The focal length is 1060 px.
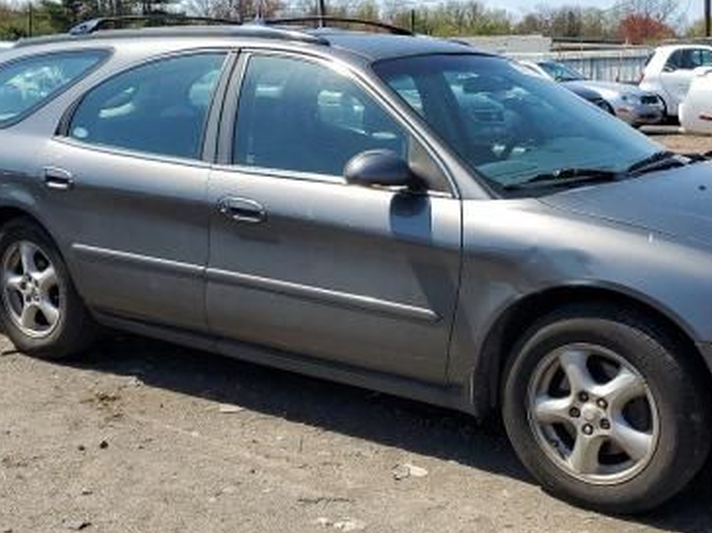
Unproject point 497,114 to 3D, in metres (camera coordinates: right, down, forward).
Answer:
(0.60, -0.64, 4.45)

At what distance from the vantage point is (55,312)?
548 centimetres

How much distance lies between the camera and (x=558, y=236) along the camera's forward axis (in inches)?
145

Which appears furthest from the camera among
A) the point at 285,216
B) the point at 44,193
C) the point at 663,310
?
the point at 44,193

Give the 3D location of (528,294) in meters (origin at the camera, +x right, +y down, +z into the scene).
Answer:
(0.61, 0.10, 3.71)

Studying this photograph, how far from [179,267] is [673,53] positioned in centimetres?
1748

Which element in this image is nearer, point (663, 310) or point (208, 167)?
point (663, 310)

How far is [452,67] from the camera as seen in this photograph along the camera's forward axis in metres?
4.70

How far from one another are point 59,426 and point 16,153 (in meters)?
1.49

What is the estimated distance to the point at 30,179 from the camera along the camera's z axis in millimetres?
5341

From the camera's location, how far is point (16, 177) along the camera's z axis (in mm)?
5409

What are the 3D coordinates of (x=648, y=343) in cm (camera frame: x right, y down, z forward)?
(97, 26, 343)

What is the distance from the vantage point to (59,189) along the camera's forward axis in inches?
204

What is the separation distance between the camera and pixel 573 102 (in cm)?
487

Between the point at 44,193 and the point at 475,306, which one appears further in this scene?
the point at 44,193

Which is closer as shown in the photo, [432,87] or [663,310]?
[663,310]

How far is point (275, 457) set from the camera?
431 centimetres

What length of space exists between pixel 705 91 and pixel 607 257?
1215 centimetres

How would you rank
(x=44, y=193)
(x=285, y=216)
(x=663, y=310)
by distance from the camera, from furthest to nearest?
(x=44, y=193) > (x=285, y=216) > (x=663, y=310)

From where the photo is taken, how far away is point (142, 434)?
15.2 feet

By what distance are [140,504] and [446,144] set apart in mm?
1763

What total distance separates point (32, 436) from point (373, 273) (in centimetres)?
170

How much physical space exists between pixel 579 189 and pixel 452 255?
0.56 metres
